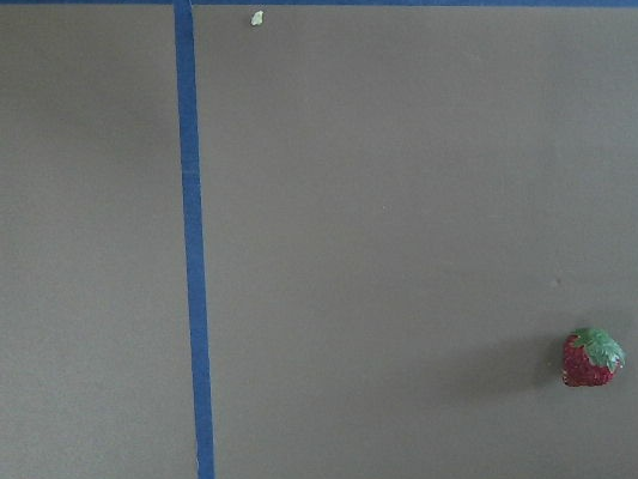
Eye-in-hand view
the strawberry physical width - 0.032 m
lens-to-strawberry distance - 0.302 m
